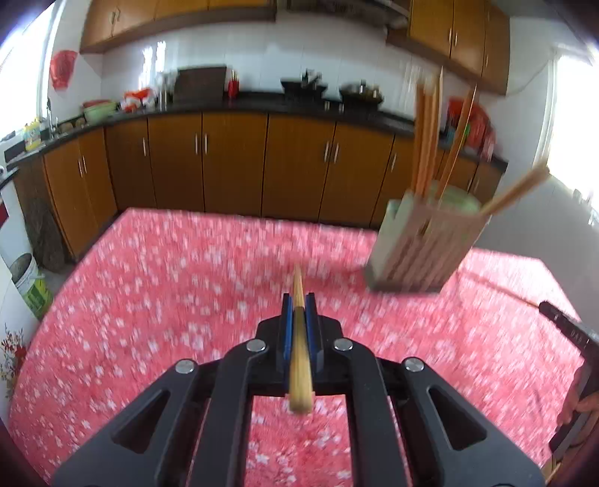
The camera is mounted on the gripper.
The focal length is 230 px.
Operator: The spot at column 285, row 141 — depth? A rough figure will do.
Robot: 120 cm
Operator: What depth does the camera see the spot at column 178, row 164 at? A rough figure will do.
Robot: 121 cm
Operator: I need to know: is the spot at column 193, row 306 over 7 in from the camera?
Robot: Yes
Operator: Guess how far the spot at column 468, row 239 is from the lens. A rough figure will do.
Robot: 24 cm
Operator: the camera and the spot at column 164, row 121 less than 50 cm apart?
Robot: No
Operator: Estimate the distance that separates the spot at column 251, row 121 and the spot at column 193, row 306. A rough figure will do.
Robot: 116 cm
